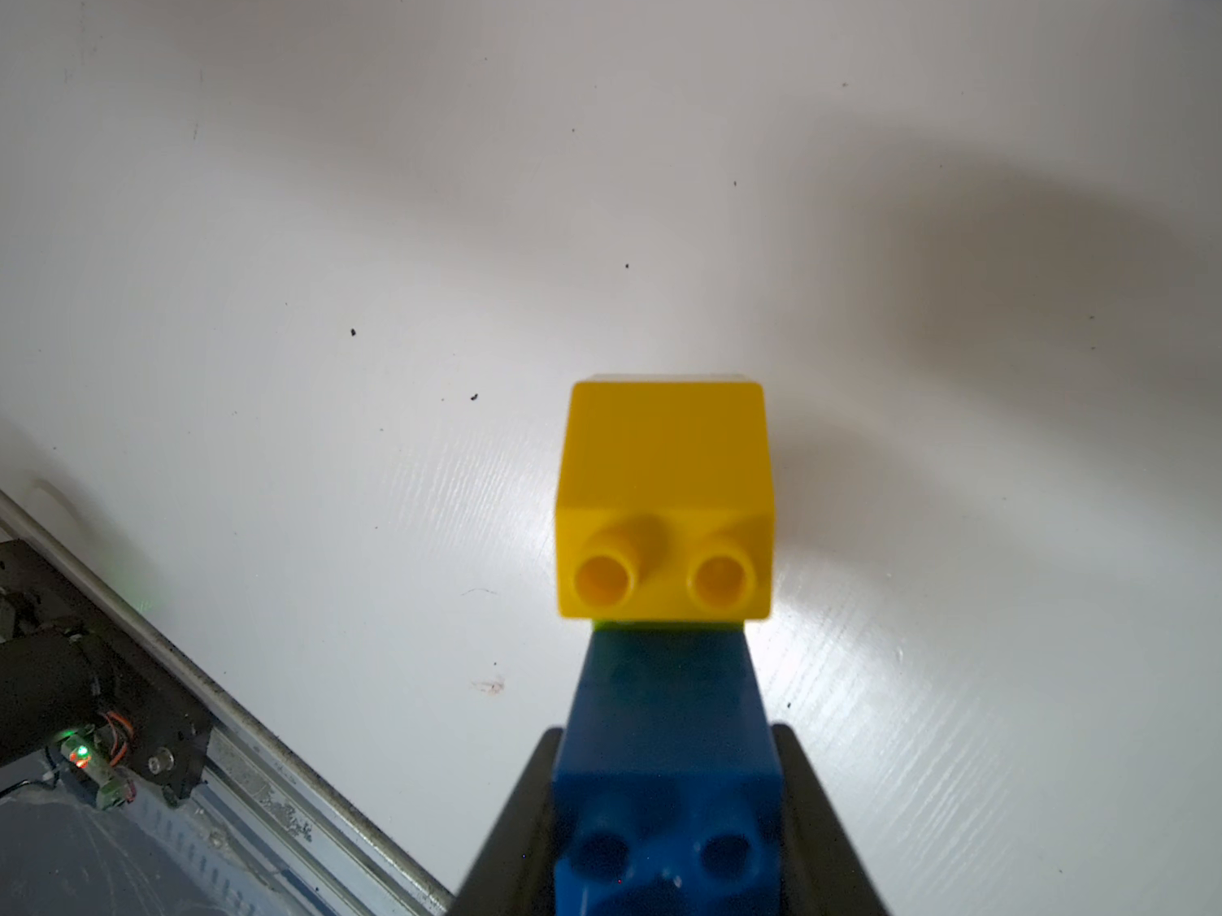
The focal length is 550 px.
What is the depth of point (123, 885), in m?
0.378
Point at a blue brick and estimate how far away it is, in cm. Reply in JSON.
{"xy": [667, 782], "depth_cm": 6.7}
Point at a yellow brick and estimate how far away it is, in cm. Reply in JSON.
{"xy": [667, 477], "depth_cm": 8.7}
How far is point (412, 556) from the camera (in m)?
0.248
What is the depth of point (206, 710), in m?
0.329
